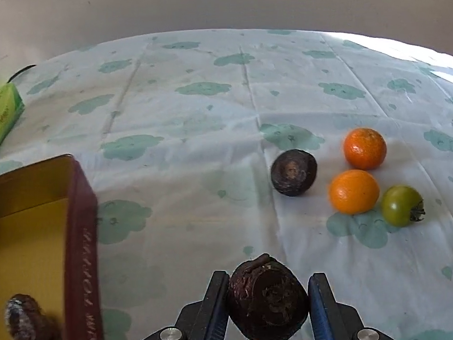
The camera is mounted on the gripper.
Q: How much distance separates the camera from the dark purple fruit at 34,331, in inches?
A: Its depth is about 5.0 in.
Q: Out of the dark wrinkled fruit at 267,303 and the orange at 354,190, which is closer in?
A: The closer one is the dark wrinkled fruit.
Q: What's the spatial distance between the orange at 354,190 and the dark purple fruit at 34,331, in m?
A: About 0.250 m, straight-line.
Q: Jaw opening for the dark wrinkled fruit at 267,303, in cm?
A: I'd put it at 2.9 cm.
